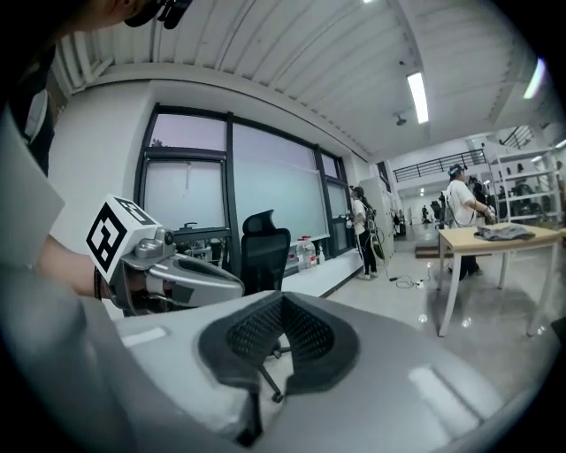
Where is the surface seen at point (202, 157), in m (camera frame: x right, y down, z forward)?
(-0.837, -0.712, 1.151)

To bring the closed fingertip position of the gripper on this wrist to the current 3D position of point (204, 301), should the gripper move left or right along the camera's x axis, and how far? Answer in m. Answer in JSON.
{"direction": "left", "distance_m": 0.082}

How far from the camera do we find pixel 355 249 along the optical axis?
8.909ft

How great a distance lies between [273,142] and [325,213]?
4.852 feet

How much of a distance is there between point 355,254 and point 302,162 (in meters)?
1.971

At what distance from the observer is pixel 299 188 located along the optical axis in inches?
80.59

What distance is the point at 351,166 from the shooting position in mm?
2713

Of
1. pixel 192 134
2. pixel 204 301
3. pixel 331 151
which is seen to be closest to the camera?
pixel 204 301

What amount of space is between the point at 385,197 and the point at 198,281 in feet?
10.732

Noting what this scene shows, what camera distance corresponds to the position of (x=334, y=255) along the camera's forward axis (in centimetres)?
231.1

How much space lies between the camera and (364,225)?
185.9 cm

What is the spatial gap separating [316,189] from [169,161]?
2.143 metres

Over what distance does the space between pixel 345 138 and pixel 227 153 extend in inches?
98.99

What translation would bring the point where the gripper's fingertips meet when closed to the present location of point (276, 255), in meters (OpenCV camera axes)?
(-0.041, 0.132, 0.736)

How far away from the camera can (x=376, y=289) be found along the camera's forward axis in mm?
1561

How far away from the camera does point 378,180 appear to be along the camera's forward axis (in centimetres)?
226.8

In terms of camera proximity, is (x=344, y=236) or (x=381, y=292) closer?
(x=381, y=292)

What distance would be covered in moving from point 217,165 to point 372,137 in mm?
3396

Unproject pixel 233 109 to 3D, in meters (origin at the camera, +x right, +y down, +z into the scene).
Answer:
(-0.646, -1.493, 1.312)

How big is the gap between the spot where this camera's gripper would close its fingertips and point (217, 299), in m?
0.079

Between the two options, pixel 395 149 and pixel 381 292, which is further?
pixel 395 149

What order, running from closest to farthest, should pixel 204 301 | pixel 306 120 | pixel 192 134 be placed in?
pixel 204 301 < pixel 192 134 < pixel 306 120

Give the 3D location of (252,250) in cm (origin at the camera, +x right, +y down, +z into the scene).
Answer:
(-24.1, 18.8, 100.3)

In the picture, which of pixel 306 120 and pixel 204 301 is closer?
pixel 204 301

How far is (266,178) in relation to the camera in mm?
1700

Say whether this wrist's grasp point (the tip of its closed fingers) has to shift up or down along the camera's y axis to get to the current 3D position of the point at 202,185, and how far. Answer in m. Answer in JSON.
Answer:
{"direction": "up", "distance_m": 0.476}

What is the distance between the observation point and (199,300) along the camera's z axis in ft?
0.402
